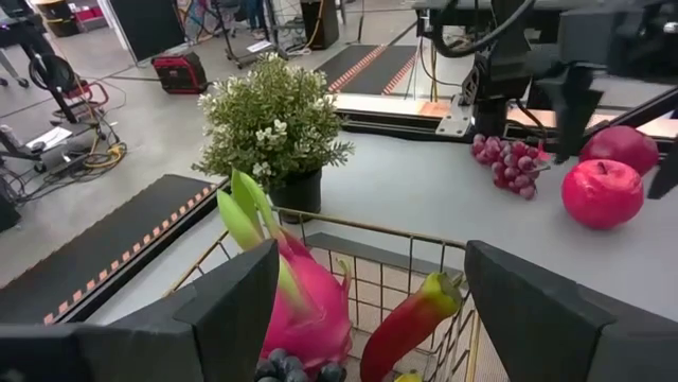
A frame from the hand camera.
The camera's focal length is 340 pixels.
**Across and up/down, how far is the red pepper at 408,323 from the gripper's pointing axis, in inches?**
You'd move 1.6 inches right and 5.0 inches down.

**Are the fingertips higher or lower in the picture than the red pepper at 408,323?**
In the picture, the fingertips appear higher than the red pepper at 408,323.

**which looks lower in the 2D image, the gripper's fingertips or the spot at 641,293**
The spot at 641,293 is lower in the 2D image.

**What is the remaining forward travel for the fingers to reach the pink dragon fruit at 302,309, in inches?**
Roughly 4.7 inches.

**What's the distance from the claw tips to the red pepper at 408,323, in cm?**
Around 17.9 centimeters, I'd say.

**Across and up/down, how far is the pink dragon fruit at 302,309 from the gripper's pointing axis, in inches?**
You'd move 1.6 inches left and 4.6 inches down.

